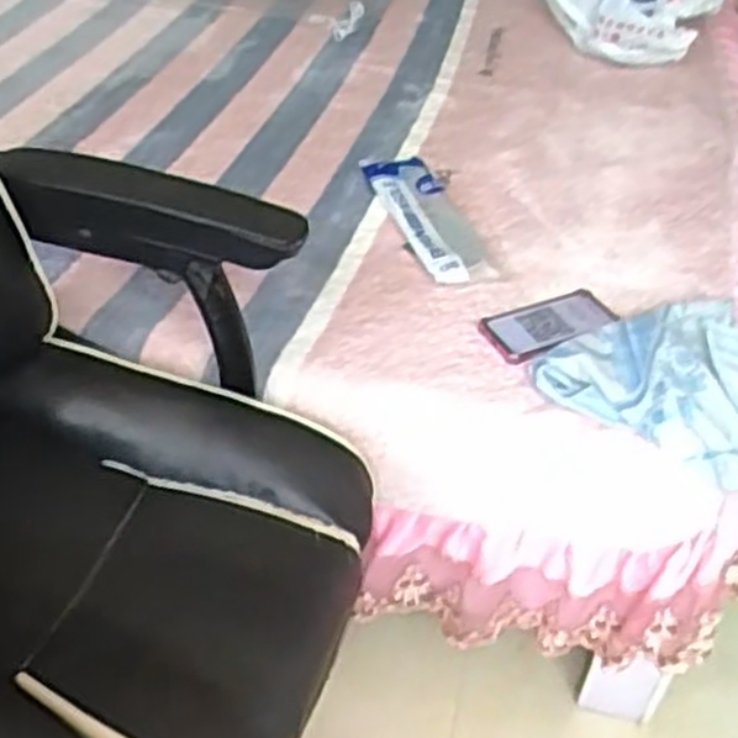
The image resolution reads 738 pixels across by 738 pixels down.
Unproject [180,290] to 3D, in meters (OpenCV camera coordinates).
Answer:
(-0.230, -0.096, 1.154)

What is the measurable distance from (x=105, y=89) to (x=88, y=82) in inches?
2.02

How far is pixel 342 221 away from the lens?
134.3cm

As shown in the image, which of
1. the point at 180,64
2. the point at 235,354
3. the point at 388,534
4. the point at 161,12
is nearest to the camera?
the point at 235,354

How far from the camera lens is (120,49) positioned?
1859 millimetres

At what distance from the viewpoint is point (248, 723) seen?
2.518 ft

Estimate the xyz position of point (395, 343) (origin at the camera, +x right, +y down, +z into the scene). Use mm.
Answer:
(32, -31, 1142)

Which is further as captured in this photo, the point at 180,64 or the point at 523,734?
the point at 180,64

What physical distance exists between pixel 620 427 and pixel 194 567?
0.474 meters

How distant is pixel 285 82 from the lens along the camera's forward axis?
1.714 metres

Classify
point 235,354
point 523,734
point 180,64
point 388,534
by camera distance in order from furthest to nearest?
point 180,64 > point 523,734 > point 388,534 > point 235,354

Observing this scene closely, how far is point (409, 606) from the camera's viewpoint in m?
1.250

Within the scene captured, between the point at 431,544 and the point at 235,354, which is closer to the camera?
the point at 235,354

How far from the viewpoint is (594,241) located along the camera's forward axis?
1.333 meters

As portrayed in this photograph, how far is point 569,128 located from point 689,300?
1.728 ft

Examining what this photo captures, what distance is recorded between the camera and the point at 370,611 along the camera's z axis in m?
1.240

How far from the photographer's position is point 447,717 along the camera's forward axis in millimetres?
1300

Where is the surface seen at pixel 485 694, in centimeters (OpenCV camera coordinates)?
(16.0, 44.6, 132.1)

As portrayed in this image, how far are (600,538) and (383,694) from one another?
0.441m

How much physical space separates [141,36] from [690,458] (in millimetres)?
1448

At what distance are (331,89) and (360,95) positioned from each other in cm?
8.7

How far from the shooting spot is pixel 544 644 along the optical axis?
120.3 cm

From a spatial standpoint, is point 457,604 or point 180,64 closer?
point 457,604
